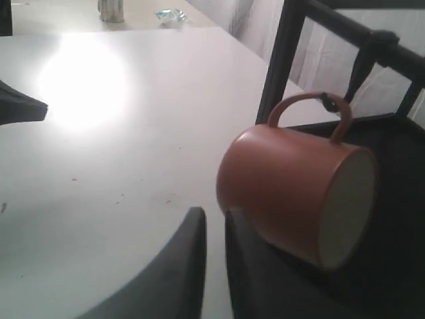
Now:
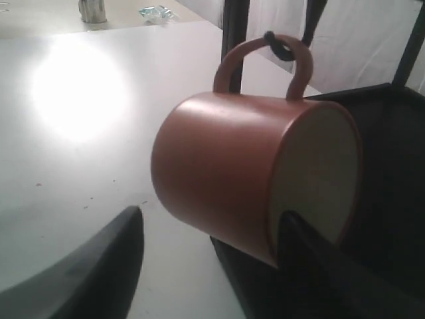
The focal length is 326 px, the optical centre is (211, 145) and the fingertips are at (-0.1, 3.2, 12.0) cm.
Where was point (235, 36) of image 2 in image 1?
[278, 82]
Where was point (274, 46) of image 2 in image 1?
[325, 101]
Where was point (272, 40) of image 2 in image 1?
[325, 98]
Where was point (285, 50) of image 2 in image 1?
[332, 105]
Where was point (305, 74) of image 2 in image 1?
[345, 124]
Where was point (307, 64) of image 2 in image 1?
[348, 116]
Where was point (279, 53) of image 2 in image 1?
[327, 106]
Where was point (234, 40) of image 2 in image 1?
[277, 84]
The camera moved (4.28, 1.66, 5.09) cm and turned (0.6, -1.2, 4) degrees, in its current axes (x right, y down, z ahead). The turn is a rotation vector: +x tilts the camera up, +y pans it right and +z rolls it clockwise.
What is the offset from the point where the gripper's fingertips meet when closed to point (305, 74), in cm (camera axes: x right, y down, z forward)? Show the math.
In image 1: (345, 124)
Lens distortion: small
Without the rotation = (345, 124) rotated by (-0.6, 1.2, -4) degrees = (351, 118)
Parallax in x = 351 - 305 = 46 px
Pixels from centre = 351 - 211 = 140 px
Depth = (focal length * move right - pixels from centre * move ahead) / parallax = (326 * 4.28 - 140 * 5.09) / 46 = (1395.28 - 712.6) / 46 = 682.68 / 46 = 14.8 cm
Right of the camera = (x - centre x) * depth / focal length = (305 - 211) * 14.8 / 326 = 4.3 cm
Down from the camera = (y - centre y) * depth / focal length = (74 - 145) * 14.8 / 326 = -3.2 cm
From the fingertips = (right, down, depth) - fingertips = (4.3, -3.2, 14.8) - (-0.1, 3.2, 12.0) = (4.4, -6.4, 2.8) cm
If I closed now, would that point be between the fingertips? no
